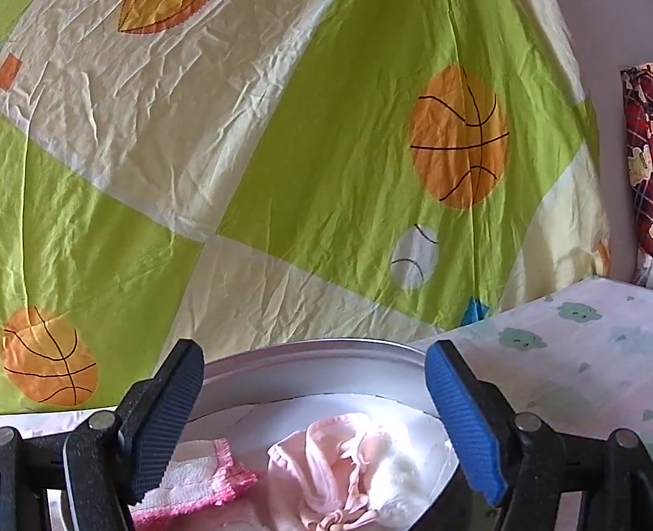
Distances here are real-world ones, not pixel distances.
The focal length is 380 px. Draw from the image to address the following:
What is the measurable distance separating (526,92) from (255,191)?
35.3cm

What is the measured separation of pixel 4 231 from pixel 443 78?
1.769 feet

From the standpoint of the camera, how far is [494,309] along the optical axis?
0.440 m

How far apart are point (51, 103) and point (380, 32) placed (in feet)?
1.237

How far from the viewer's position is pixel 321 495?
201 mm

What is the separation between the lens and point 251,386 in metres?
0.347

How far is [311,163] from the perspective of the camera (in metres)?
0.382

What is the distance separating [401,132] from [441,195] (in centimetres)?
8.4

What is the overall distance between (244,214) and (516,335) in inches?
12.64

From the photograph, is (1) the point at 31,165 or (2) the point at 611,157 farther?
(2) the point at 611,157

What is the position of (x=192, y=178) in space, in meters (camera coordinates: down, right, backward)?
(-0.086, -0.133, -0.347)

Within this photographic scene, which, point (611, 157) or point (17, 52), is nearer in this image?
point (17, 52)

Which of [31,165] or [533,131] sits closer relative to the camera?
[31,165]

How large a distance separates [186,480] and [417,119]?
404 millimetres

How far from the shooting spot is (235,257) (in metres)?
0.387

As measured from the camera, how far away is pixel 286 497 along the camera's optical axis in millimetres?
203

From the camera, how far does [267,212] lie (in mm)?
382

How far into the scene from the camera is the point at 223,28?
0.321 metres

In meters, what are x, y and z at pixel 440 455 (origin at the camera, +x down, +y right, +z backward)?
(0.127, 0.077, -0.219)

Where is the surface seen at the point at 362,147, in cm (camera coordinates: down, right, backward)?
(-12.7, 3.9, -39.0)

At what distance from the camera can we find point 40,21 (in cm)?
27.1
